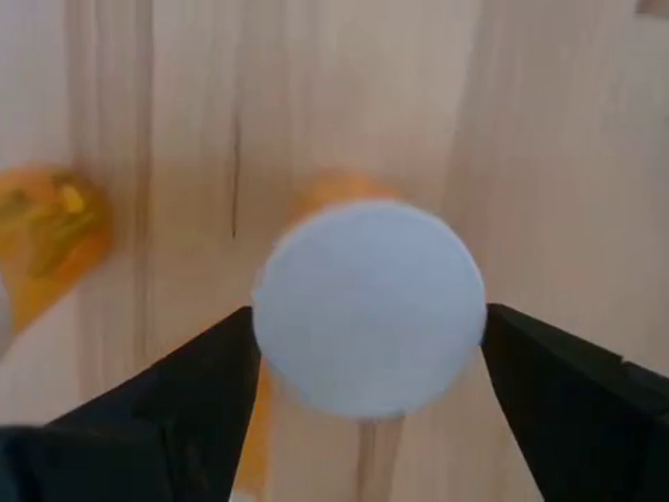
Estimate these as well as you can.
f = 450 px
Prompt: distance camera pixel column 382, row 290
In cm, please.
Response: 8.6 centimeters

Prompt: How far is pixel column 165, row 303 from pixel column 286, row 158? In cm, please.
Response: 6.6 centimeters

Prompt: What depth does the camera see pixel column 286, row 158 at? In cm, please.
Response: 14.4 centimeters

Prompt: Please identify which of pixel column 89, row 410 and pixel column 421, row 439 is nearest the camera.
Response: Pixel column 89, row 410

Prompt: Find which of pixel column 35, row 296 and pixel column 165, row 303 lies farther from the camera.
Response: Pixel column 165, row 303

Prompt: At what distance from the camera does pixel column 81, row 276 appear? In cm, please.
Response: 13.8 centimeters

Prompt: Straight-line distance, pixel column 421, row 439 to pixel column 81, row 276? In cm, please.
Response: 13.7 centimeters

